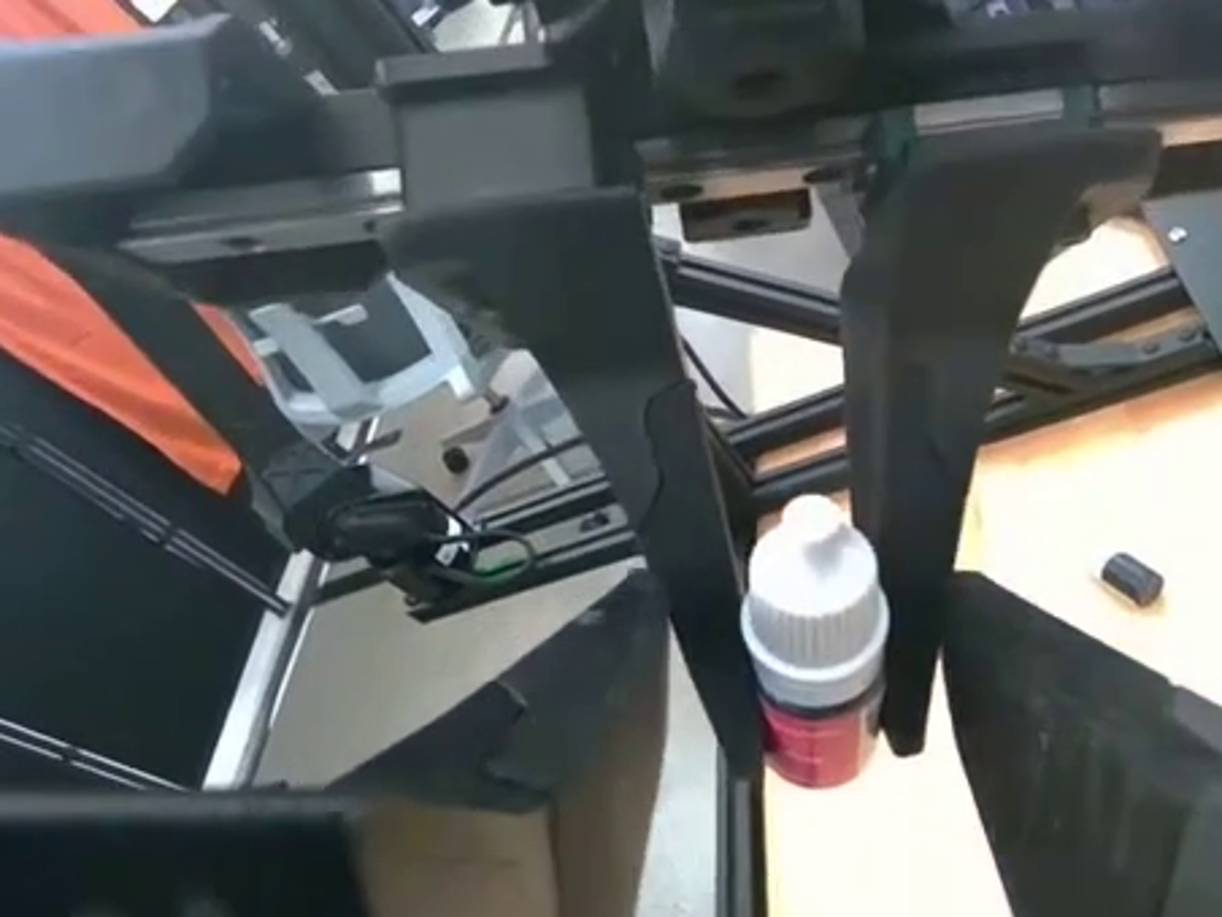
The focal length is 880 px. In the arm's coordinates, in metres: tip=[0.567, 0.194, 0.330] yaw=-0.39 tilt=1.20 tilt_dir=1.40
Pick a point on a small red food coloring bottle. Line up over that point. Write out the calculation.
Small red food coloring bottle: at (815, 683)
Spot straight below the gripper: (814, 621)
Offset right in the image: about -0.004 m
Offset up in the image: about -0.004 m
Image right, in the arm's axes = (cos(yaw), sin(yaw)) = (cos(-0.39), sin(-0.39)) = (0.925, -0.380)
Image up, in the arm's axes = (-sin(yaw), cos(yaw)) = (0.380, 0.925)
Move = offset right * image right + offset up * image up = -0.004 * (0.925, -0.380) + (-0.004) * (0.380, 0.925) = (-0.005, -0.002) m
New position = tip + move = (0.567, 0.194) + (-0.005, -0.002) = (0.562, 0.192) m
Length of the move = sqrt((-0.005)^2 + (-0.002)^2) = 0.005 m
Lined up before moving (within 0.02 m)? 0.005 < 0.02, so yes
